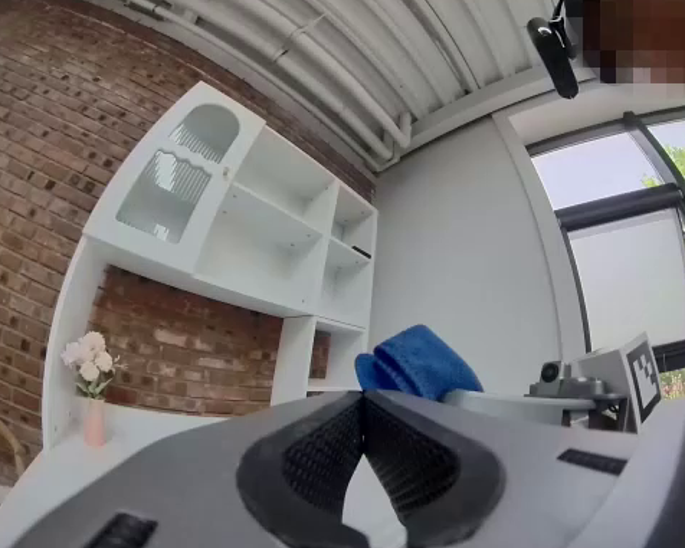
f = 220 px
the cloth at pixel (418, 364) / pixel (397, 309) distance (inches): 47
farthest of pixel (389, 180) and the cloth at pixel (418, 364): pixel (389, 180)
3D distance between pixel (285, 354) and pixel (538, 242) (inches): 49
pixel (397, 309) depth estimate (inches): 49
